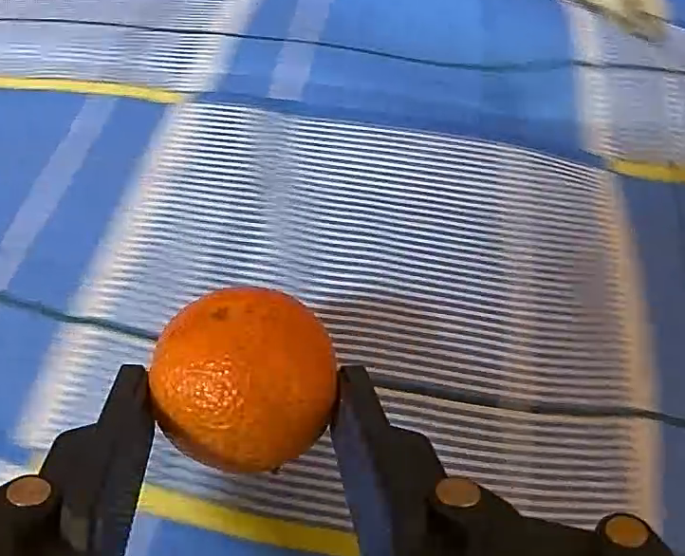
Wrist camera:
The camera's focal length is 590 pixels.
Of pixel column 546, row 501 and pixel column 66, row 237, which has the smaller depth?

Comparing pixel column 546, row 501 and pixel column 66, row 237, the smaller distance from the camera belongs to pixel column 546, row 501.

Compute the depth of pixel column 546, row 301 in camera coordinates. In cm, please. Round it.

Seen from the camera, pixel column 546, row 301 lies at a depth of 18 centimeters.

How far is pixel column 209, row 342 located from pixel column 196, row 393? In cm, please. Round it.

The straight-line distance between pixel column 209, row 342 and pixel column 196, row 393 is 1 centimeter.

Pixel column 47, row 300 farther than pixel column 196, row 393 by? In cm, please. Round it.

Relative to the camera, pixel column 47, row 300 is deeper than pixel column 196, row 393 by 7 centimeters.

I'd like to know which is nearer the camera: pixel column 60, row 374 or pixel column 209, row 342.

Of pixel column 209, row 342 and pixel column 60, row 374, the one nearer the lens is pixel column 209, row 342.

